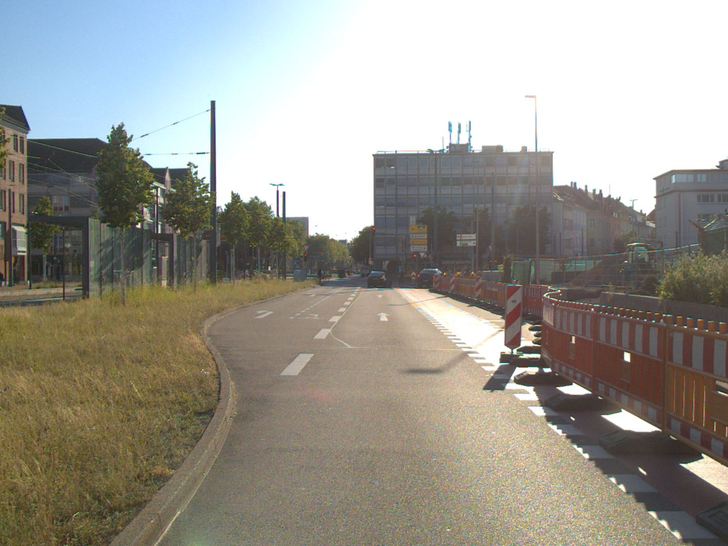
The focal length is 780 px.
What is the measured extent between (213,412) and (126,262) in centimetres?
2324

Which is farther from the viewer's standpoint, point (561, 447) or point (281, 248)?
point (281, 248)

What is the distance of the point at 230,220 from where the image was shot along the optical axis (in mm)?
45092

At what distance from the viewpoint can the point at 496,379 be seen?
1143cm

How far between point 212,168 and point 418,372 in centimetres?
3143

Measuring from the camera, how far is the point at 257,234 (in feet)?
179

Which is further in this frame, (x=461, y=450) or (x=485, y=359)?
(x=485, y=359)

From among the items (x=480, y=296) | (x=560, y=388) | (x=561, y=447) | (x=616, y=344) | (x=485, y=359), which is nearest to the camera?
(x=561, y=447)

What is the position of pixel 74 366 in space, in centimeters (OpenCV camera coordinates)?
(-408, 126, 1122)

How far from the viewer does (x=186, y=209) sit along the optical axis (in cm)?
3520

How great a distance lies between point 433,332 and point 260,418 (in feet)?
39.4

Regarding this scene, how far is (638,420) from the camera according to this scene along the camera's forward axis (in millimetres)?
8070

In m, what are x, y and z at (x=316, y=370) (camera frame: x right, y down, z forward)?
(-0.73, 1.44, 12.12)

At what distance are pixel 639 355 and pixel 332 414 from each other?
3207 mm

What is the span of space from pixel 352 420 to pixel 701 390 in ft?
11.2

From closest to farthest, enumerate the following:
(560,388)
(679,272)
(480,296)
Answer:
(560,388) → (679,272) → (480,296)

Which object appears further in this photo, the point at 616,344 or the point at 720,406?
the point at 616,344

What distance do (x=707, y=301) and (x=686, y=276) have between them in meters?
1.97

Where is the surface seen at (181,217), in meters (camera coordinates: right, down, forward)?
(-8.04, -2.34, 34.68)

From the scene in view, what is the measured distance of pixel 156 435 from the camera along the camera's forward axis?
6391mm

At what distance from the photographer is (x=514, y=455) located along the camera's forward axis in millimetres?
6530

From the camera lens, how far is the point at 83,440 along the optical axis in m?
6.08

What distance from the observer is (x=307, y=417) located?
818cm
